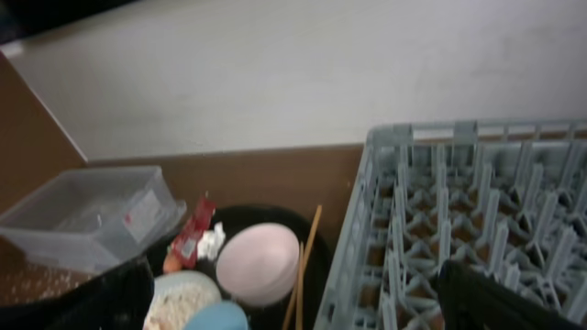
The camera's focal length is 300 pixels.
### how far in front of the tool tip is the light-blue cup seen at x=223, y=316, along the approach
5.7 inches

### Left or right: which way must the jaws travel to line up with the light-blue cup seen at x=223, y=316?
left

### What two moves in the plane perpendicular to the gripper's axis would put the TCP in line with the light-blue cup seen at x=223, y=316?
left by 2.8 inches; down by 8.1 inches

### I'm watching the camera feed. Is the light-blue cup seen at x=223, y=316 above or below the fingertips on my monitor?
below

